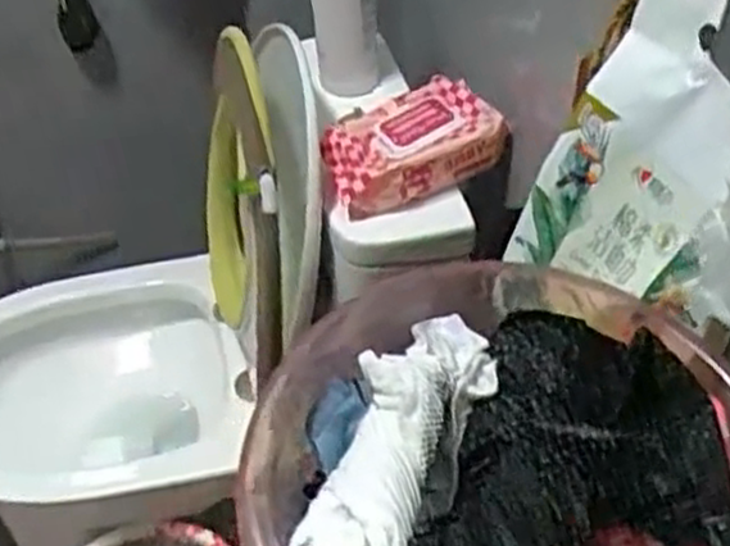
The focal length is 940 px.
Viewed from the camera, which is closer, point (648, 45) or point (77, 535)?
point (648, 45)

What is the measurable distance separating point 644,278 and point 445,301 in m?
0.144

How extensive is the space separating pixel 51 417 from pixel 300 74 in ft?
2.007

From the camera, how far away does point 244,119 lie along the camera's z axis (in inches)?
45.92

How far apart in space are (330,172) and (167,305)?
49.6cm

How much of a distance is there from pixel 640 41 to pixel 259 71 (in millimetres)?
577

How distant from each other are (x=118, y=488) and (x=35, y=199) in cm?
59.6

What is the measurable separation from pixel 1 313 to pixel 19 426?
15.9cm

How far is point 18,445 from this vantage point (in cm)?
133.7

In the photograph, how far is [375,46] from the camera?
1132 millimetres

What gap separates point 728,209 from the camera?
1.216ft

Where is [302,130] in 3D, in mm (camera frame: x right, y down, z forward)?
(-77, -176, 1156)

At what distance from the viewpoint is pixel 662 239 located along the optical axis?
0.650 meters

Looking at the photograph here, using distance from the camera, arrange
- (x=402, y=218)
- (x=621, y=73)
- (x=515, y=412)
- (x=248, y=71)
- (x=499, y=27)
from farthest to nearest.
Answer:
(x=499, y=27) > (x=248, y=71) > (x=402, y=218) > (x=621, y=73) > (x=515, y=412)

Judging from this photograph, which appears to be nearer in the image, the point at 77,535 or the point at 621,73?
the point at 621,73

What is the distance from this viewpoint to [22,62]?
148.0 cm

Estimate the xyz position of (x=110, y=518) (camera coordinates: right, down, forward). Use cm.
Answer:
(-33.7, 32.7, 127.4)

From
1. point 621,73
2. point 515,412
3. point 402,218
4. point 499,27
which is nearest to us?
point 515,412

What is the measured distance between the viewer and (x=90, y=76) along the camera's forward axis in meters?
1.521

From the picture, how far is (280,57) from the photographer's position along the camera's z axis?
43.24 inches

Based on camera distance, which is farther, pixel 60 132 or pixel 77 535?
pixel 60 132

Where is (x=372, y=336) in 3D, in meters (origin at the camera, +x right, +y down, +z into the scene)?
(0.006, 0.044, 0.660)

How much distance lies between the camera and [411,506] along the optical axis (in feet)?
1.813
